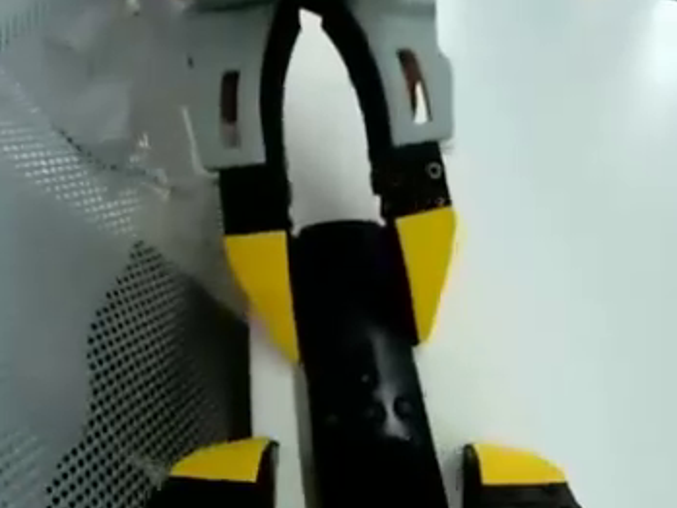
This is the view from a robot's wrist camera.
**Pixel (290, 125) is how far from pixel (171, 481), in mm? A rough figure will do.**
214 millimetres

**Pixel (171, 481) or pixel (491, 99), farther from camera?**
Pixel (491, 99)

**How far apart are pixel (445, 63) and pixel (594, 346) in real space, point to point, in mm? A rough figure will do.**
122 millimetres

